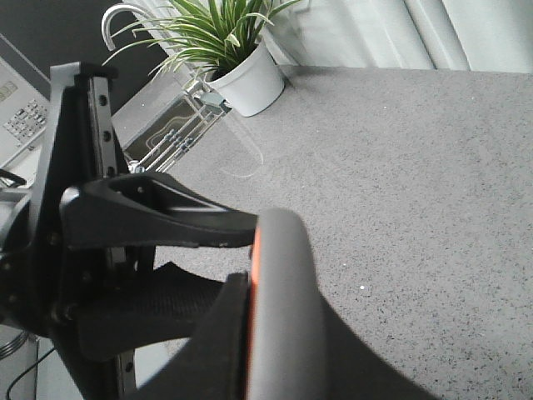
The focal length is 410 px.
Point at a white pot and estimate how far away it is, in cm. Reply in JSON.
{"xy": [242, 75], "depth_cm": 97.6}
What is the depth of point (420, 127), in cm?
61.5
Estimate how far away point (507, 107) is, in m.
0.539
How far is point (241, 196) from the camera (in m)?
0.791
